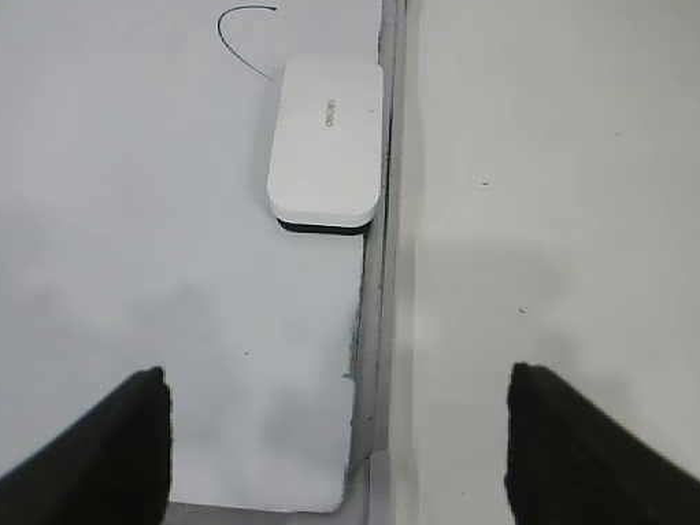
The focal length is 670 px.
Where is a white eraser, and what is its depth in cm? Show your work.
Location: (323, 172)
Endpoints: (274, 138), (382, 147)
Size in the image = √((382 − 274)² + (147 − 138)²) = 108 px
Real size ≈ 6.1 cm
Distance from the camera = focal length × real size / size in the image = 670 × 6.1 / 108 = 37.8 cm
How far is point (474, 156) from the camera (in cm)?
43.5
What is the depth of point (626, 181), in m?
0.431
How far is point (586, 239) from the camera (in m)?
0.400
